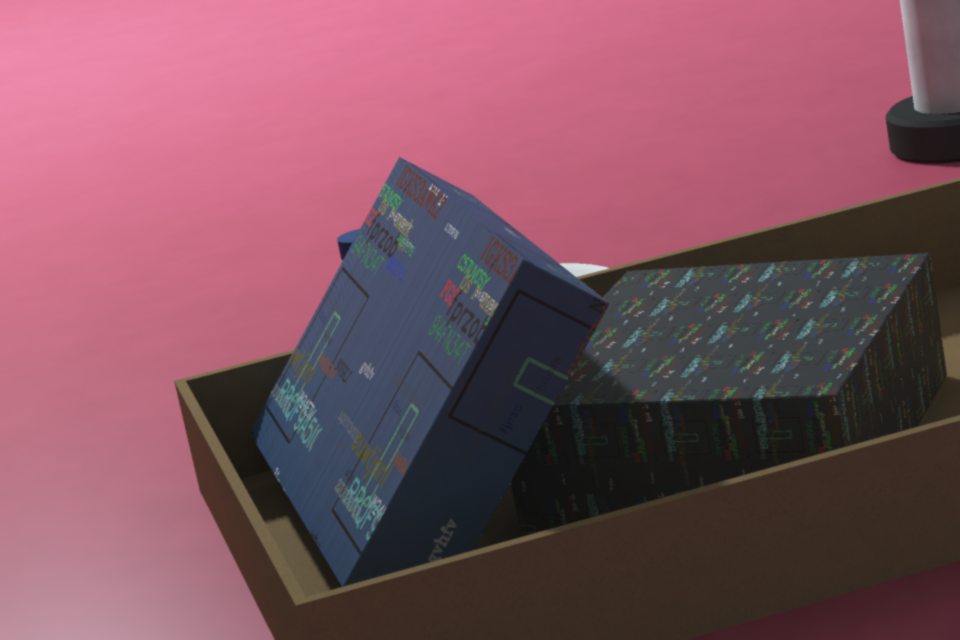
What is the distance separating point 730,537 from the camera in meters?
1.283

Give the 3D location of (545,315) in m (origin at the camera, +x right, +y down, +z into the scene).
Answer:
(0.034, -0.002, 1.328)

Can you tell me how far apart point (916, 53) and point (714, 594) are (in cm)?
84.9

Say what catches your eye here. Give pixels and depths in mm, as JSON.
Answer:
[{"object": "box", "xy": [422, 378], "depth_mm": 1370}]

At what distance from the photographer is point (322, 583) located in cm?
143.9

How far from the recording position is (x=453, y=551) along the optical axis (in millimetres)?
1348

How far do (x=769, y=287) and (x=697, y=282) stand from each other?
0.176 ft

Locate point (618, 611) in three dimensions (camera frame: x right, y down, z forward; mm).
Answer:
(69, 145, 1277)

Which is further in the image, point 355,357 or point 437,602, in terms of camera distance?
point 355,357

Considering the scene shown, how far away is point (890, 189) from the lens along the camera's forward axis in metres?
1.983

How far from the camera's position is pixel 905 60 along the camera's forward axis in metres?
2.373

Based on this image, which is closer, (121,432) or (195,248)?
(121,432)

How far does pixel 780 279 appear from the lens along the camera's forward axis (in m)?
1.548

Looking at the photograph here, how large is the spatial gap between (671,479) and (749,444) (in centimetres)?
5.1

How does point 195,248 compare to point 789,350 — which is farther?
point 195,248

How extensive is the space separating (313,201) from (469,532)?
968 mm

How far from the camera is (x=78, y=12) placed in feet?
11.543

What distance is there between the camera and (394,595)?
1.244m
